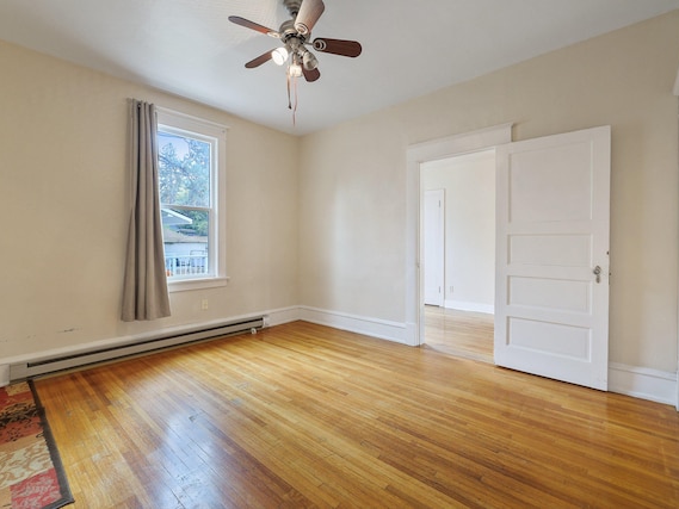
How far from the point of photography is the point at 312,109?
13.3 ft

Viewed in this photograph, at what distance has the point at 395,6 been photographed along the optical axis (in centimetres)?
231

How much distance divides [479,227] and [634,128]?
3.41 metres

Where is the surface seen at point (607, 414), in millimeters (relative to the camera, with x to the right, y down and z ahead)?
(1871, 1114, 2247)

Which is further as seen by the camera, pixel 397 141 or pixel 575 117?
pixel 397 141

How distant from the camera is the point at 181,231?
12.9 ft

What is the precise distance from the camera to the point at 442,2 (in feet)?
7.47

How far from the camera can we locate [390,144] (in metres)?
4.01

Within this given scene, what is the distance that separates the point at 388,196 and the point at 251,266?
2.12m

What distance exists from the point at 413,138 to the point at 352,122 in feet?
3.34

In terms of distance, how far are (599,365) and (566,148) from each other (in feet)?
5.89

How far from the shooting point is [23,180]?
2813 millimetres

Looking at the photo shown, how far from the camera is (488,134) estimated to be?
320cm

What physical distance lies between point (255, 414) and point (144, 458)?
690 mm

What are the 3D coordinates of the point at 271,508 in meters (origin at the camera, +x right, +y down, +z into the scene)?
(-0.31, 1.16, 1.47)

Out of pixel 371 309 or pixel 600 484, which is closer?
pixel 600 484

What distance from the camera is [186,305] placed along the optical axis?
3891mm

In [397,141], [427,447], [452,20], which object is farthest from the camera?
[397,141]

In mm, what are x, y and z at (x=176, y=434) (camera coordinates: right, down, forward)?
(-1034, 1141, 2057)

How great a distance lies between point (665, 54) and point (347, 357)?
11.8 ft

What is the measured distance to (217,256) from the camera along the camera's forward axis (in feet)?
13.8

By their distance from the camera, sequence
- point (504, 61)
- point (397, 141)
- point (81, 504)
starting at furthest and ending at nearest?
point (397, 141), point (504, 61), point (81, 504)

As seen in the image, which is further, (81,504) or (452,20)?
(452,20)
